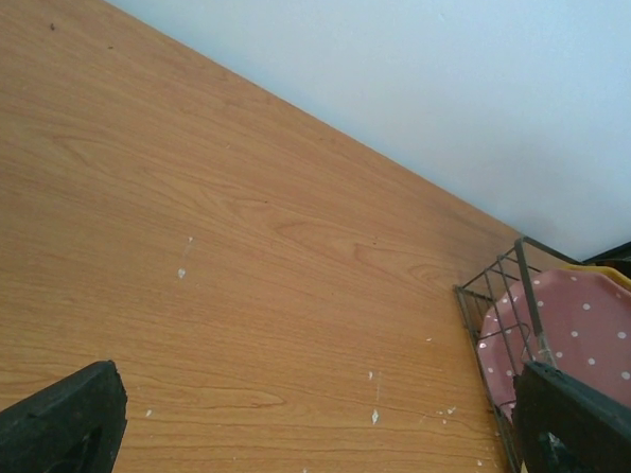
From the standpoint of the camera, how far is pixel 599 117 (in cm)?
59.9

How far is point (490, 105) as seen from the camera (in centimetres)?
57.4

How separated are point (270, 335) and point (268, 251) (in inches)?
3.29

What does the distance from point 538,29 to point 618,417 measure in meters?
0.544

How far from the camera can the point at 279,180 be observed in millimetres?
463

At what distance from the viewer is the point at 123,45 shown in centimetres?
41.6

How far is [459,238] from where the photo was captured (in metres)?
0.661

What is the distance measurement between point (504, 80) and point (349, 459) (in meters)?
0.490

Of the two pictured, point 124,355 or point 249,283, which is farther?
point 249,283

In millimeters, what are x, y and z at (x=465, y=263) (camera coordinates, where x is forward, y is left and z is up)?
(632, -228, -41)

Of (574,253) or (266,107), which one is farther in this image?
(574,253)

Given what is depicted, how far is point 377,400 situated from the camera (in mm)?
398

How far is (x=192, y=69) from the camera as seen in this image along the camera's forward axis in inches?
18.19

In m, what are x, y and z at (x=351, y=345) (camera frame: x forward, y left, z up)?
(0.412, -0.036, -0.108)

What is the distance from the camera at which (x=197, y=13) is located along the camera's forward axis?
0.457 meters

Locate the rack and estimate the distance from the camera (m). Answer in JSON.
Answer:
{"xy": [480, 371], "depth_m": 0.523}

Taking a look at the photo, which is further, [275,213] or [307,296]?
[275,213]

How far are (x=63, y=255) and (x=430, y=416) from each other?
1.224ft
